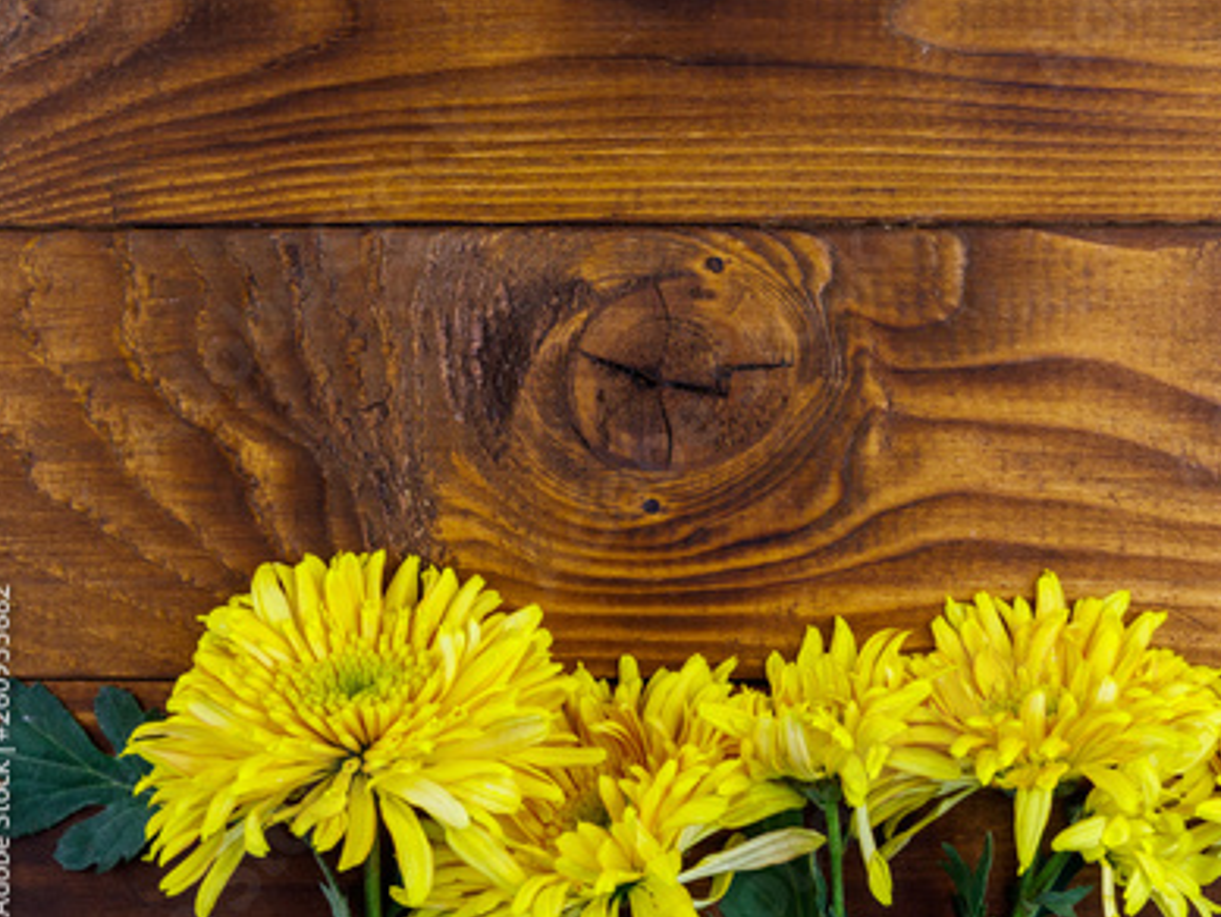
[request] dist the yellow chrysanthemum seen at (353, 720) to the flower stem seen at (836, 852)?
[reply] 0.096 m.
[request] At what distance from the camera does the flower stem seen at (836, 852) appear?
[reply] 0.292 m.
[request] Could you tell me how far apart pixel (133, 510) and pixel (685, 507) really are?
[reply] 0.120 m.
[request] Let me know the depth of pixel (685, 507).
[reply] 0.325 m.
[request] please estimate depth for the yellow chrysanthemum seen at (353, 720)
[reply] 0.272 m.
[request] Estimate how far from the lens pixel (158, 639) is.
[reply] 0.327 m.
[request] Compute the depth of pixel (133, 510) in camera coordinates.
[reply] 0.325 m.
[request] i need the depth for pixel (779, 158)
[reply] 0.322 m.
